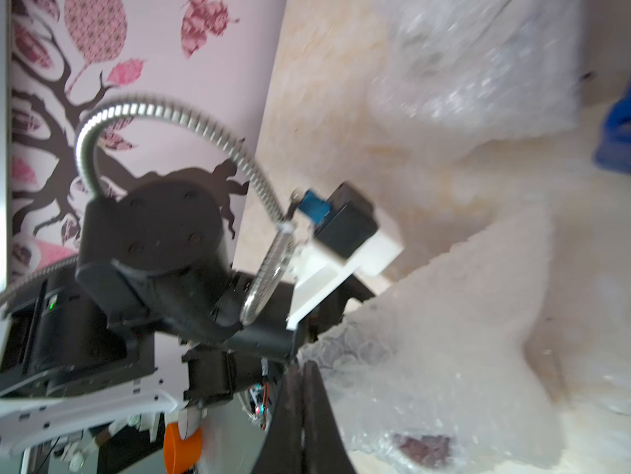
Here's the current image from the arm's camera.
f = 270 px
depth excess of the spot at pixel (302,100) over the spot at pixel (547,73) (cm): 33.6
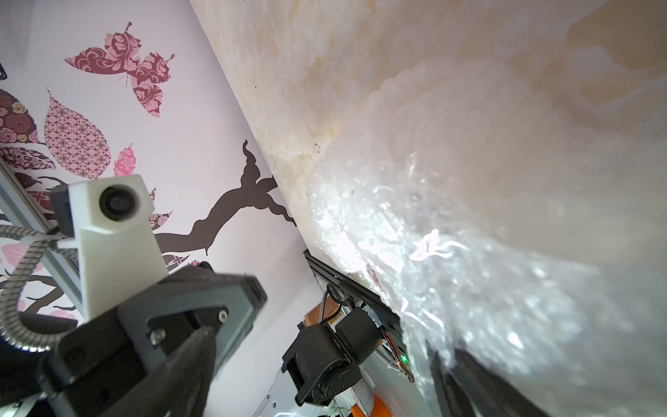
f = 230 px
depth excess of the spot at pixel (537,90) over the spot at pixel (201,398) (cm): 2.2
